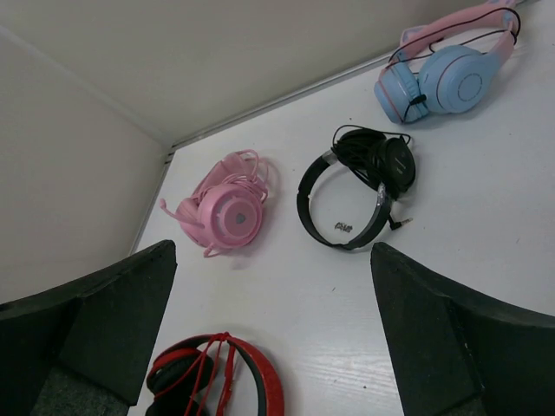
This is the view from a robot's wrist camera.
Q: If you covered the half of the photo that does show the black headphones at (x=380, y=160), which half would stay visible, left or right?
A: left
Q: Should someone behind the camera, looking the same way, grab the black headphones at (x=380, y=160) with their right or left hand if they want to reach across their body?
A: left
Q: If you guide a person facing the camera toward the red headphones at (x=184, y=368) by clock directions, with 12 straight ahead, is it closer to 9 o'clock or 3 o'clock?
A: 3 o'clock
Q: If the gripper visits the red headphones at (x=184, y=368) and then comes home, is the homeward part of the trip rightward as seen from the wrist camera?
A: yes
